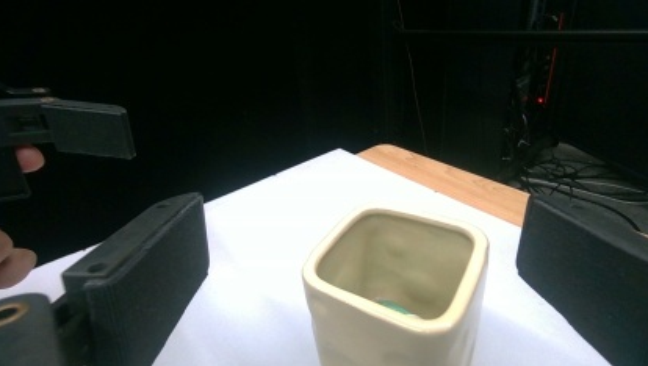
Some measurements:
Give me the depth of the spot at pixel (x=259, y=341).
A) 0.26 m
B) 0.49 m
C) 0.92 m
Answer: A
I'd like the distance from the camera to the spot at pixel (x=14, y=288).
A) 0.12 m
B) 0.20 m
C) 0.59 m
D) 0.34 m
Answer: D
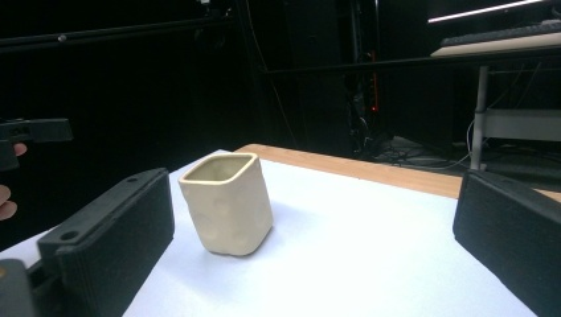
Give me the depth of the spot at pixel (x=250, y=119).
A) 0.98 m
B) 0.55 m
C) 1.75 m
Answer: C
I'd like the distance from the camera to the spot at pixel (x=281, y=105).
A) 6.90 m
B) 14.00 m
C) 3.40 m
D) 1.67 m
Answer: D
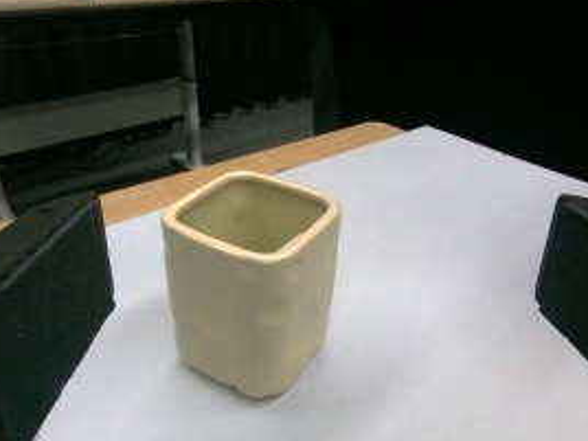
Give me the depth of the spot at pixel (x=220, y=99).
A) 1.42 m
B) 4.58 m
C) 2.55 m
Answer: C
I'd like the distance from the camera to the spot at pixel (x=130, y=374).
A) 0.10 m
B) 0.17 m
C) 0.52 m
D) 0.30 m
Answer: D
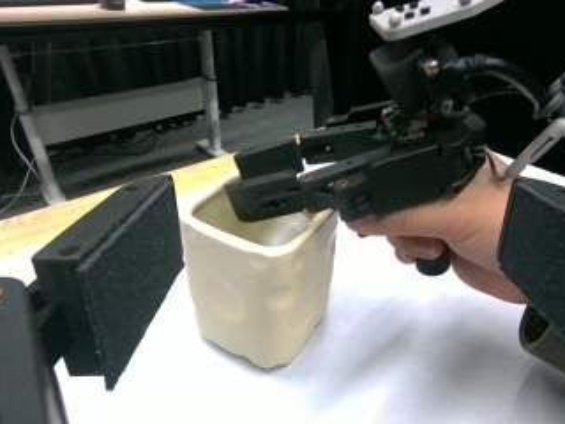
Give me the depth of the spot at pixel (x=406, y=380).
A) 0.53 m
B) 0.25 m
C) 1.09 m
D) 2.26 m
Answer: B
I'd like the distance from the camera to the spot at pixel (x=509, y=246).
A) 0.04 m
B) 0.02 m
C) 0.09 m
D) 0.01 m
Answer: C
